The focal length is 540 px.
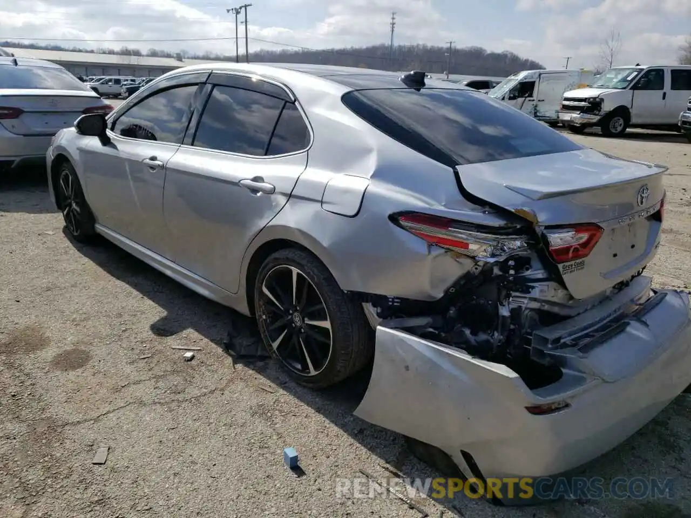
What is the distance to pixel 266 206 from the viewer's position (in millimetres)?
2773

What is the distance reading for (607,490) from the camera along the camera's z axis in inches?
89.9

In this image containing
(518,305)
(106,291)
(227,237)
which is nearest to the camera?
(518,305)

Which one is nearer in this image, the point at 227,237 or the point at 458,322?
the point at 458,322

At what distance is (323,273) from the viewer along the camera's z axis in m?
2.54

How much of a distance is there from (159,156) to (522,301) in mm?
2516

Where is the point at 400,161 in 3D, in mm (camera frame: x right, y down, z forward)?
(240, -429, 2373)

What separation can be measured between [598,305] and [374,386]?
3.56 ft

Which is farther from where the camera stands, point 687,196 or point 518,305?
point 687,196

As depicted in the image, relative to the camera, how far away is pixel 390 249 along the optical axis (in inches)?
87.3

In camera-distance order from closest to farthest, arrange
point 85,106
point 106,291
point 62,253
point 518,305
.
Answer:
1. point 518,305
2. point 106,291
3. point 62,253
4. point 85,106

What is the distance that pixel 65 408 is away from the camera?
2717mm

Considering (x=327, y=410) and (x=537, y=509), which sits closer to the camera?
(x=537, y=509)

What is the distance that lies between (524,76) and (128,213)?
1997 centimetres

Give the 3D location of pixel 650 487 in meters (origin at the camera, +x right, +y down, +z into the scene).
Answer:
(1.30, 0.97, 2.30)

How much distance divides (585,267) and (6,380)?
297 centimetres

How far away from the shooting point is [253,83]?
3168 mm

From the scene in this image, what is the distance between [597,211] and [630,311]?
0.65 m

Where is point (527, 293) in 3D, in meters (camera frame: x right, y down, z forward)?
(0.72, 0.14, 2.14)

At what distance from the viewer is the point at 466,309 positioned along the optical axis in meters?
2.21

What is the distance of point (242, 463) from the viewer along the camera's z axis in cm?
238

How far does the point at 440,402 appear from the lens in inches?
82.1

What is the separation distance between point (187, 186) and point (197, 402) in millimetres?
1281
